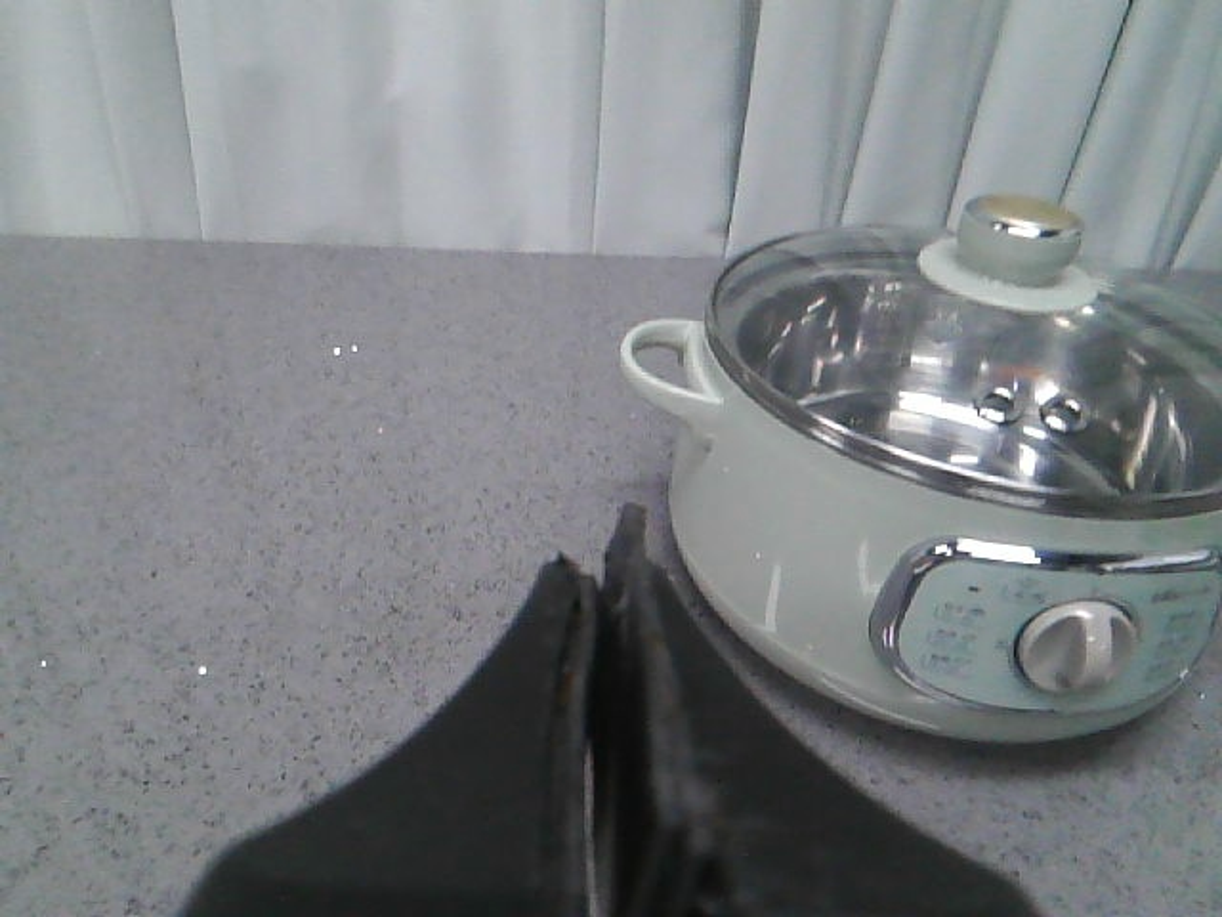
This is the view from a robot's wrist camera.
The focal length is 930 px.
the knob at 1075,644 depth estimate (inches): 12
